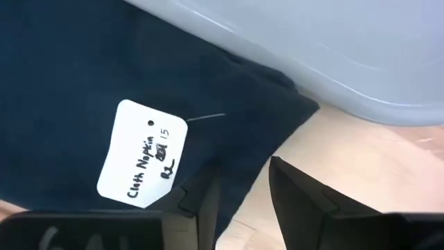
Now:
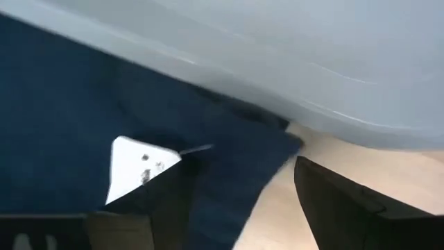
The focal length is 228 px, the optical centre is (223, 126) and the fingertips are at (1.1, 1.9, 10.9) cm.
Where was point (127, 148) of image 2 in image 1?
[132, 112]
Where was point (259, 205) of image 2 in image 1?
[257, 182]
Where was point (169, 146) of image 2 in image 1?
[177, 114]
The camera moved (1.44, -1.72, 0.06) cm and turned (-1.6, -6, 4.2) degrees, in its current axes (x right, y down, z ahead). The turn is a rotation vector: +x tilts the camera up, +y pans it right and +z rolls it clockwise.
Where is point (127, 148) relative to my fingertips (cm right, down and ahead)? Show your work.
In image 1: (132, 112)
Lens distortion: small
Corrected for the turn = (132, 112) rotated by (1.6, 6, -4.2) degrees = (158, 112)
Shift in y = 112 − 148 = -36 px
Pixels from centre = 112 − 126 = -14 px
Depth = (focal length × move down − pixels from centre × move ahead) / shift = (228 × (-1.72) − (-14) × 0.06) / (-36) = (-392.16 − (-0.84)) / (-36) = -391.32 / (-36) = 10.9 cm
Right of the camera = (x − centre x) × depth / focal length = (127 − 223) × 10.9 / 228 = -4.6 cm
Down from the camera = (y − centre y) × depth / focal length = (148 − 126) × 10.9 / 228 = 1.1 cm
Offset = (right, down, depth) − fingertips = (-4.6, 1.1, 10.9) − (1.1, 1.9, 10.9) = (-5.7, -0.8, 0.0) cm
Would the fingertips close on that exact spot? no
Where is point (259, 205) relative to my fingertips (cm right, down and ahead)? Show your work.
In image 1: (257, 182)
Lens distortion: small
Corrected for the turn = (257, 182) rotated by (1.6, 6, -4.2) degrees = (285, 173)
Shift in y = 173 − 205 = -32 px
Pixels from centre = 173 − 126 = 47 px
Depth = (focal length × move down − pixels from centre × move ahead) / shift = (228 × (-1.72) − 47 × 0.06) / (-32) = (-392.16 − 2.82) / (-32) = -394.98 / (-32) = 12.3 cm
Right of the camera = (x − centre x) × depth / focal length = (259 − 223) × 12.3 / 228 = 1.9 cm
Down from the camera = (y − centre y) × depth / focal length = (205 − 126) × 12.3 / 228 = 4.3 cm
Offset = (right, down, depth) − fingertips = (1.9, 4.3, 12.3) − (1.1, 1.9, 10.9) = (0.8, 2.4, 1.4) cm
Would the fingertips close on that exact spot? no
